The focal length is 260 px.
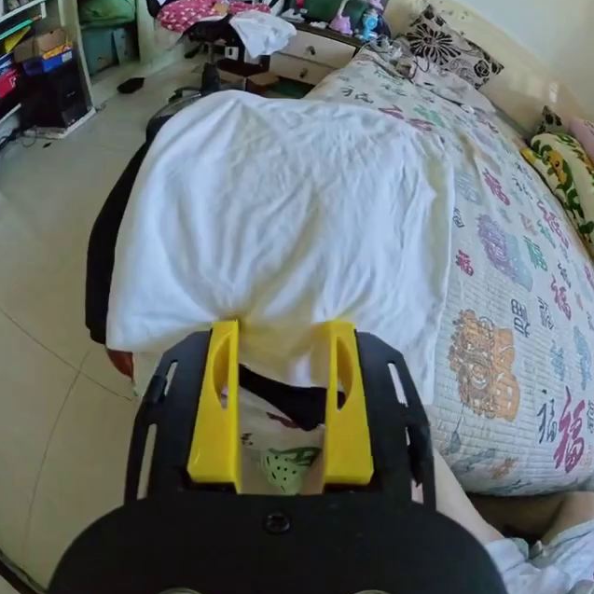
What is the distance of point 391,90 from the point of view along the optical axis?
936 millimetres

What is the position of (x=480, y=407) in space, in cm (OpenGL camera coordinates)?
(31.4, -17.9, -35.5)

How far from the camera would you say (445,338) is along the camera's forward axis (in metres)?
0.387

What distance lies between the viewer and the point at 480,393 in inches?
14.40

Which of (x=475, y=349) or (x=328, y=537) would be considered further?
(x=475, y=349)

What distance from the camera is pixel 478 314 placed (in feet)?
1.436

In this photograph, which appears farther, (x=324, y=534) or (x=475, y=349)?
(x=475, y=349)

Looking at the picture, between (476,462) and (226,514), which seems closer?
(226,514)

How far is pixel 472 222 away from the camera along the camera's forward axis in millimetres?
565

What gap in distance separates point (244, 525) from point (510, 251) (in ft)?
2.672

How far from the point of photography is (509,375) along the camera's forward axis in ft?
1.294

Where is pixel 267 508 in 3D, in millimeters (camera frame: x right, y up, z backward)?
(-6, -46, -45)

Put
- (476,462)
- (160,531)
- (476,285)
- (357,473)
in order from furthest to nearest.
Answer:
(476,285)
(476,462)
(357,473)
(160,531)

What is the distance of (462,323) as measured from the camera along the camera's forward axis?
413mm

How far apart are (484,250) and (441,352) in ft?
1.102

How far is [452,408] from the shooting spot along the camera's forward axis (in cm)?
34.4

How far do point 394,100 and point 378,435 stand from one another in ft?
4.067

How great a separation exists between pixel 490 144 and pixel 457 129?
287 mm

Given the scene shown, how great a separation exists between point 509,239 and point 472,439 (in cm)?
57.7

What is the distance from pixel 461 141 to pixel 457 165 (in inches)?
11.54

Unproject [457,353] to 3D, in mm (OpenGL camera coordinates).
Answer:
(268, -90, -382)

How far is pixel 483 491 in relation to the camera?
0.334m

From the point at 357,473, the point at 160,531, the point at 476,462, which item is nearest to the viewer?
the point at 160,531
